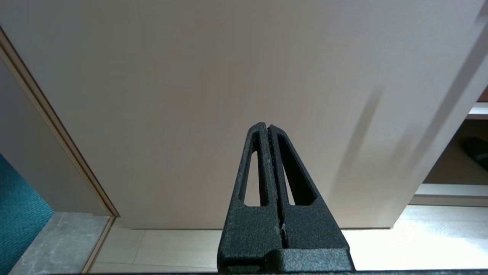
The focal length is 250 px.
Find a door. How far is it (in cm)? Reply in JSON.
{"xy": [213, 76], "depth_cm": 50.6}
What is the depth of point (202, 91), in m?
0.529
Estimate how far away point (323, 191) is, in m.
0.737
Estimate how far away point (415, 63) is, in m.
0.482
